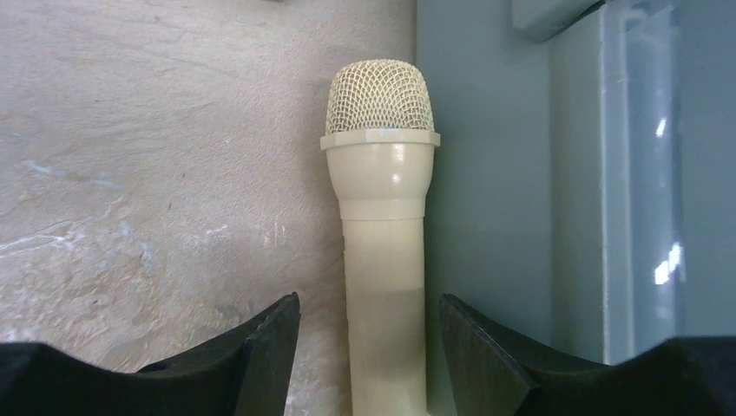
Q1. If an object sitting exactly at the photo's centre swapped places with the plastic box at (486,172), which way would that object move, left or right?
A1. right

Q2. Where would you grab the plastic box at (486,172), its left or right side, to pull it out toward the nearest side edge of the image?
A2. right

